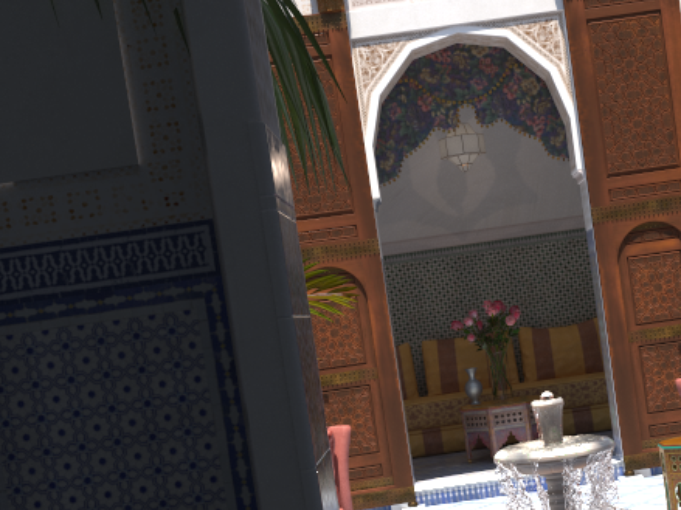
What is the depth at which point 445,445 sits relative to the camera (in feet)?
27.8

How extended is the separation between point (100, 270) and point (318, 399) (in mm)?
435

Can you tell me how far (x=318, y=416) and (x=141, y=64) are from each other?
66cm

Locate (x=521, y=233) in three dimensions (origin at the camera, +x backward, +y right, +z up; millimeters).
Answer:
(-9206, 1230, 145)

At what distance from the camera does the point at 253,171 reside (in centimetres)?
205

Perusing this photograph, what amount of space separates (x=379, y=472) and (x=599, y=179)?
6.07 ft

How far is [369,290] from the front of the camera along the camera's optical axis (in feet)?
22.6

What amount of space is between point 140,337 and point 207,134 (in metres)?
0.45

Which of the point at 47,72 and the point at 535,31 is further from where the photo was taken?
the point at 535,31

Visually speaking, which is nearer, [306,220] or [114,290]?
[114,290]

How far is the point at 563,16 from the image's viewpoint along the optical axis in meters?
6.94

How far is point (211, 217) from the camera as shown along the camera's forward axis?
234cm

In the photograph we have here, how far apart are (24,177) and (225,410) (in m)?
0.51

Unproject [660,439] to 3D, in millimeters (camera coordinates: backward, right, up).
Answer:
(-6757, 1624, -933)

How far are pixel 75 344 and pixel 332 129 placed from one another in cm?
72

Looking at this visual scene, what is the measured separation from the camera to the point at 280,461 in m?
2.03

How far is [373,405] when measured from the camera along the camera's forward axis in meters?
6.85

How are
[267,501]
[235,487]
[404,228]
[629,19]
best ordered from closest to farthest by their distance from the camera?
1. [267,501]
2. [235,487]
3. [629,19]
4. [404,228]

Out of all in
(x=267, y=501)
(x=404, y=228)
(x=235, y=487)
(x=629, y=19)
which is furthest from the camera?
(x=404, y=228)

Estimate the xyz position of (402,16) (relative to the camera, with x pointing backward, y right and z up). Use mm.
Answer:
(-6979, 319, 1183)

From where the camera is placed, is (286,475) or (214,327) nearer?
(286,475)

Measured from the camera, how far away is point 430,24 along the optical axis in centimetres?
697

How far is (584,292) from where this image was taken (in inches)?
361
